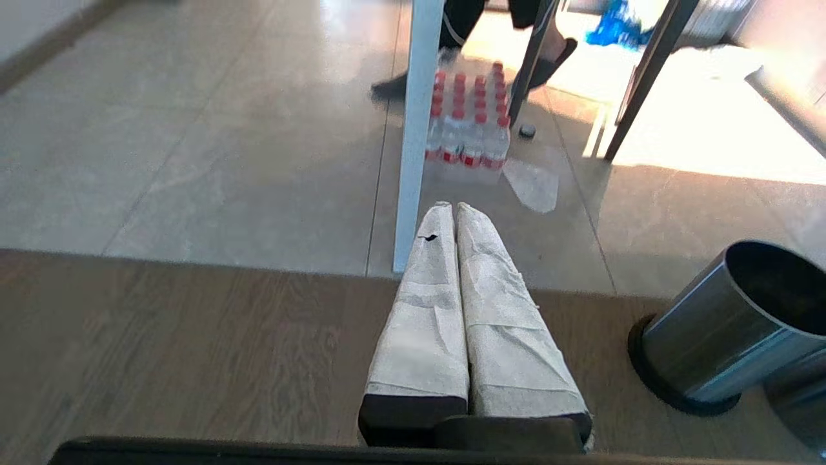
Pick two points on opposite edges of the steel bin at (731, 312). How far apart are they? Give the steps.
Actual span ≈ 21.5 cm
Edges: (707, 267), (766, 378)
Span in the image = sqrt((766 - 707)^2 + (378 - 267)^2) = 126 px
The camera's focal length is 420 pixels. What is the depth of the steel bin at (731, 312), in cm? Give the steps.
Depth = focal length * actual span / span in the image = 420 * 21.5 / 126 = 71.7 cm
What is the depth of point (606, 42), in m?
2.021
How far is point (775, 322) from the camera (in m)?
0.626
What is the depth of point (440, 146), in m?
1.155
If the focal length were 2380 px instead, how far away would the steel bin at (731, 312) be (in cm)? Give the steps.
Depth = focal length * actual span / span in the image = 2380 * 21.5 / 126 = 406.1 cm
